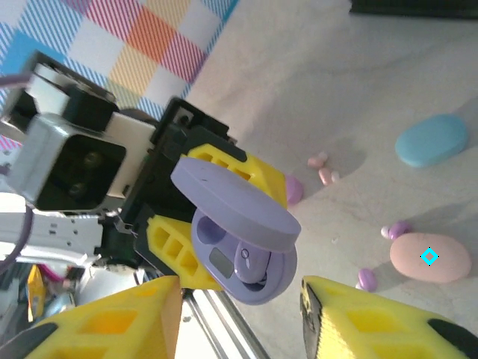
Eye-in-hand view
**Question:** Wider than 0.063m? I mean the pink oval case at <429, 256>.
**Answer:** Nope.

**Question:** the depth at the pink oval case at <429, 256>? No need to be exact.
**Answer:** That's 0.25m.

